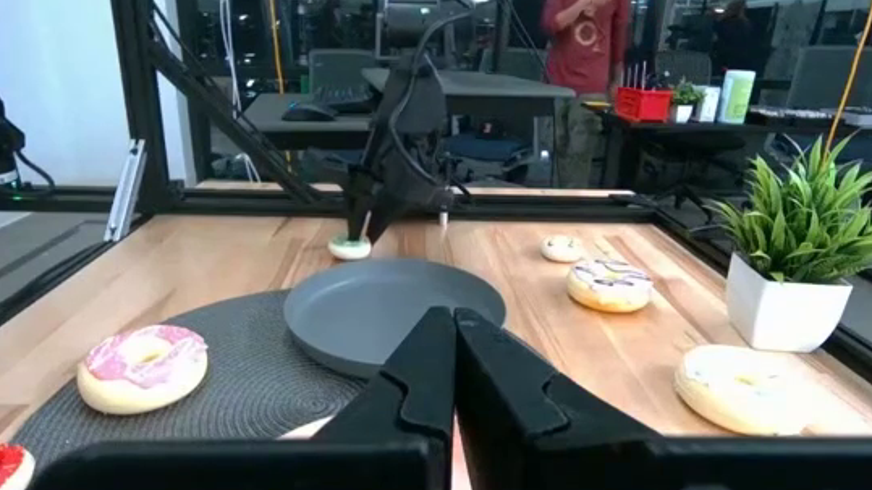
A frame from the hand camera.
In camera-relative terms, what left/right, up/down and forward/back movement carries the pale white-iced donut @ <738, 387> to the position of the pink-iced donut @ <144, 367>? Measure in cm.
40.7 centimetres left / 1.4 centimetres up / 0.1 centimetres back
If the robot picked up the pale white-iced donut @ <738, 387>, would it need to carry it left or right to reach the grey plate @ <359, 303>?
left
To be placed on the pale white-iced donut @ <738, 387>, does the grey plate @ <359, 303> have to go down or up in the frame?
down
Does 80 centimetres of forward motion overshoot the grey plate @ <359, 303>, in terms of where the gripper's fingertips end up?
yes
